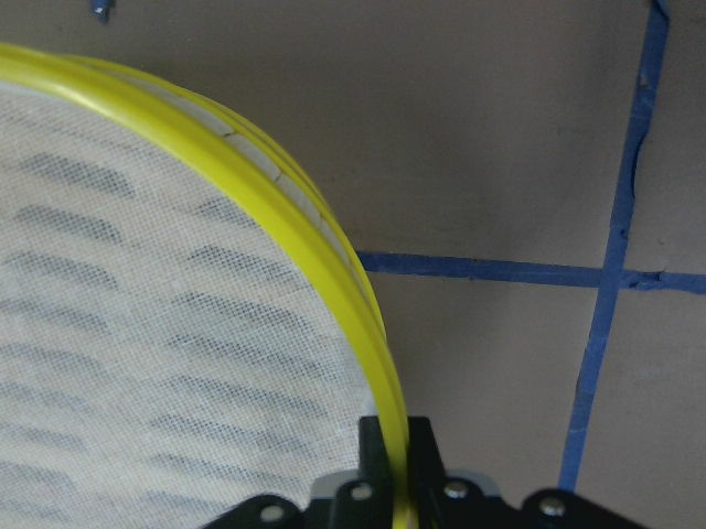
<question>How far back from the lens is the spot at pixel (x=254, y=114)? Tell me briefly.</question>
<answer>Roughly 9.1in from the viewpoint.</answer>
<question>how much farther is the spot at pixel (x=99, y=436) compared to the spot at pixel (x=334, y=283)
Tell me briefly.</question>
<answer>Estimated 1.7in.</answer>
<question>From this vantage point, how far off is the spot at pixel (x=186, y=278)? Tell me briefly.</question>
<answer>Its depth is about 5.9in.</answer>
<question>If I'm looking through this camera, how far away is the spot at pixel (x=425, y=466)? Tell me briefly.</question>
<answer>Its depth is about 5.0in.</answer>
<question>How long would a straight line from the spot at pixel (x=334, y=283) to the spot at pixel (x=99, y=436) be? Tell me briefly.</question>
<answer>Around 4.0in, point to point.</answer>
<question>The spot at pixel (x=9, y=495) — depth? Tell me briefly.</question>
<answer>6.6in, roughly.</answer>
<question>If I drew a straight line from the spot at pixel (x=628, y=493) to the spot at pixel (x=9, y=495), how long would it be? Tell me briefly.</question>
<answer>Best guess: 11.4in.</answer>
<question>Is the spot at pixel (x=628, y=493) less than 20in away from where the picture was taken?</question>
<answer>Yes.</answer>
